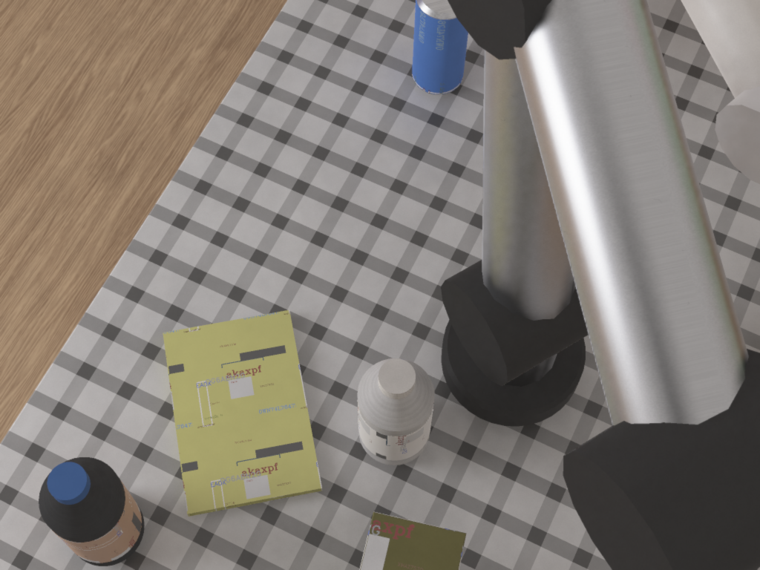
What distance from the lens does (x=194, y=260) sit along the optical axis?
117.9cm

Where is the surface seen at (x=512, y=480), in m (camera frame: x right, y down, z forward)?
(0.118, 0.174, 1.090)

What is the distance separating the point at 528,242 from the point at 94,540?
42.0cm

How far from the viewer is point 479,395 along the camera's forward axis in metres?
1.086

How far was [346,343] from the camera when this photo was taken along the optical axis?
1.144 meters

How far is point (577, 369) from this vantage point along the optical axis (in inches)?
43.20

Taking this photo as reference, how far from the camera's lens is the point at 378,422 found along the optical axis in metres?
1.006

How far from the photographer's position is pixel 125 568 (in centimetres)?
105.6

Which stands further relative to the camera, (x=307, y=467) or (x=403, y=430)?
(x=307, y=467)

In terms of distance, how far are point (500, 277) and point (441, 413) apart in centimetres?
22.7

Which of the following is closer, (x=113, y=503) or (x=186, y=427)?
(x=113, y=503)

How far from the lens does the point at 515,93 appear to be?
0.741 meters

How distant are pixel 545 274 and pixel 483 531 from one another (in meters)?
0.278

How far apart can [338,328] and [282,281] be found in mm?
72

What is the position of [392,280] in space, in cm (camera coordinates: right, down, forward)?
(1.2, -0.5, 117.2)

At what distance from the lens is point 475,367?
1097 millimetres

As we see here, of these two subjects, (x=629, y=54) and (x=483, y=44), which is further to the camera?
(x=483, y=44)
